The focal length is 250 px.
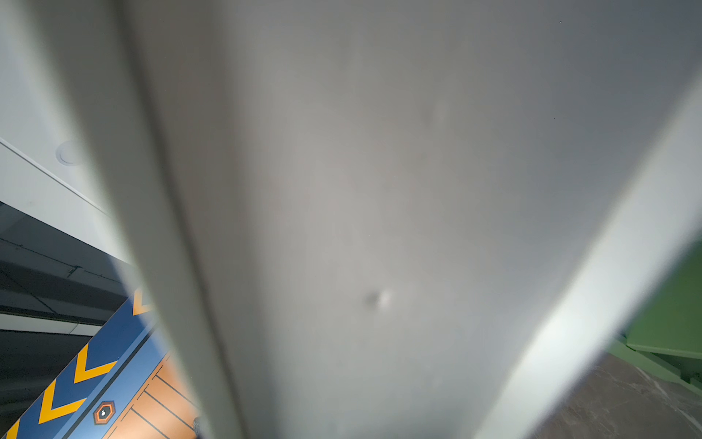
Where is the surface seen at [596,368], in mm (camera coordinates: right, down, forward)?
(424, 242, 410)

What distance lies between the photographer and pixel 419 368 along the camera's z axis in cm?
6.4

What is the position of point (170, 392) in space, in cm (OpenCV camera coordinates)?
(-43.0, 42.1, 61.6)

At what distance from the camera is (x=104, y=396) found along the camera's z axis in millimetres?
595

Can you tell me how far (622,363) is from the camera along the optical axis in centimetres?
38.1

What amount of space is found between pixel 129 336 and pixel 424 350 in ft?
2.879

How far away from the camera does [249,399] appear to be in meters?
0.067

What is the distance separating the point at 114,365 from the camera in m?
0.623

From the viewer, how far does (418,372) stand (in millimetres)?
64

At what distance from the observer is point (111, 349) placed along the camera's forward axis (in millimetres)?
636

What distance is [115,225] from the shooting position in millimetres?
47

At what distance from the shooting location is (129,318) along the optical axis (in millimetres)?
670

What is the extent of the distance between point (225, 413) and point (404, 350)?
0.155ft

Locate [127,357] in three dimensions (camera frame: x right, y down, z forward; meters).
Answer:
(-0.554, 0.350, 0.633)

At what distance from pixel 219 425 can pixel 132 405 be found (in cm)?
81.8

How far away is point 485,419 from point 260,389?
2.83 inches
